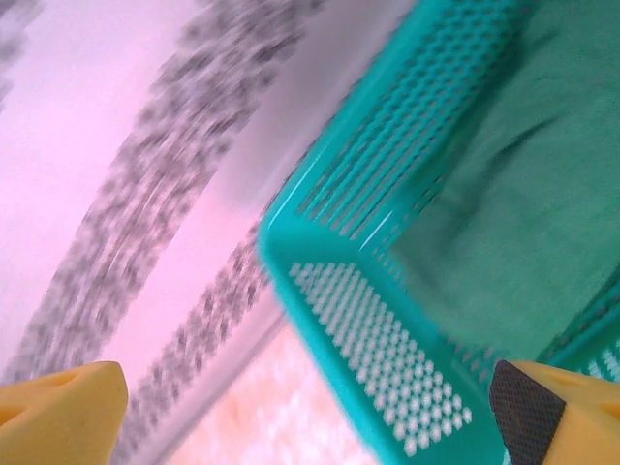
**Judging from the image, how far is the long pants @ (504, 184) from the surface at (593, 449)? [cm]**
17.5 centimetres

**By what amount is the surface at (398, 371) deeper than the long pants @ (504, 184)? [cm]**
6.5 centimetres

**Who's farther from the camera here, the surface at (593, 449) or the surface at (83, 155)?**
the surface at (83, 155)

